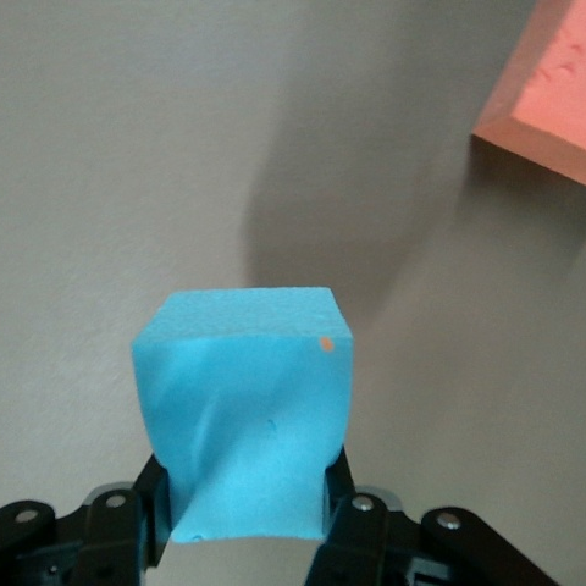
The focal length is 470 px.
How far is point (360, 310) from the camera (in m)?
0.237
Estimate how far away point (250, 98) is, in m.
0.207
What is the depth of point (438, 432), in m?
0.259
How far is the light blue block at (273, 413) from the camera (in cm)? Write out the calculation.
Real span ~ 5.4 cm
Opposite edges: (144, 417), (347, 411)
Span in the image = sqrt((347 - 144)**2 + (417 - 411)**2) = 203 px
Depth = focal length * real span / span in the image = 470 * 5.4 / 203 = 12.5 cm
